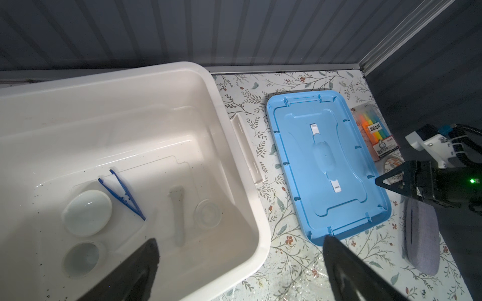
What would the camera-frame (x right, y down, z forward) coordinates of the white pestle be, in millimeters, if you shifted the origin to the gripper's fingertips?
(-114, 57, 216)
